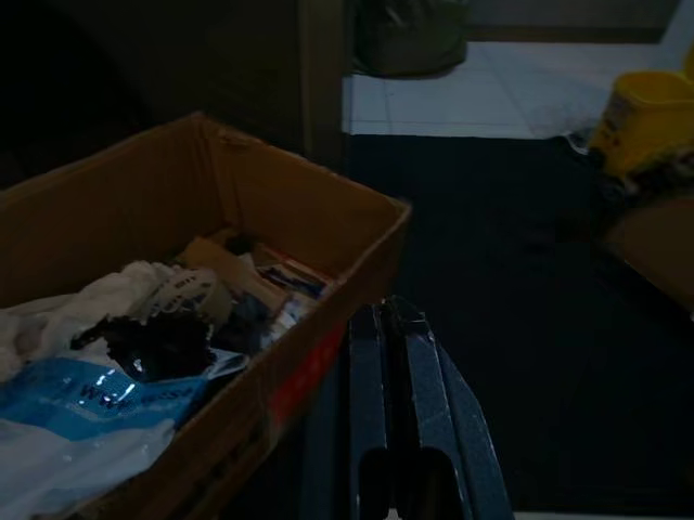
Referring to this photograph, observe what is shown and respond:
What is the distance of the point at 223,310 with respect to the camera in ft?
1.44

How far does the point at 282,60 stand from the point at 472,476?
64.0 centimetres

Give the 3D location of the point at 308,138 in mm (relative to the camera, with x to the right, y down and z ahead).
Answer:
(-69, -190, 699)

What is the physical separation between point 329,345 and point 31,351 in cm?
26.9

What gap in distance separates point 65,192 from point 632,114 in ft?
4.72

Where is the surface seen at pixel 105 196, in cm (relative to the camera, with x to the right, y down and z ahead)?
(-28.8, -7.3, 51.6)

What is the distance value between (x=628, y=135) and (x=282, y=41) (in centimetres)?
118.3

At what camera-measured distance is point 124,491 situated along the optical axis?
25.5 cm

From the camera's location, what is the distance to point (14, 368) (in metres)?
0.36

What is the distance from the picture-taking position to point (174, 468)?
0.29 metres

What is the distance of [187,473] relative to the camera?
31.0 centimetres

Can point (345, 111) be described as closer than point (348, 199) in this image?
No

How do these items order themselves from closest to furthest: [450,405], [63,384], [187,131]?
[450,405]
[63,384]
[187,131]

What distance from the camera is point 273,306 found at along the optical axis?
508mm

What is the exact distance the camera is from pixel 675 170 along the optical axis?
3.233 feet

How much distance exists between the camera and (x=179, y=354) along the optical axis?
0.37 metres

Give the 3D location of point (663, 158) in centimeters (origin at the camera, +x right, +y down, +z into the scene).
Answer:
(75.4, -24.2, 107.0)

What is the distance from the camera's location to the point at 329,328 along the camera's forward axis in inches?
15.72

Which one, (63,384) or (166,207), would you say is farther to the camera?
(166,207)

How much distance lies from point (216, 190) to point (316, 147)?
17.4cm

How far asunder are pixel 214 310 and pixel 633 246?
1.02 metres

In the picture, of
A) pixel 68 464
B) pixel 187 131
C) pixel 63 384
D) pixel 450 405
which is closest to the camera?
pixel 450 405
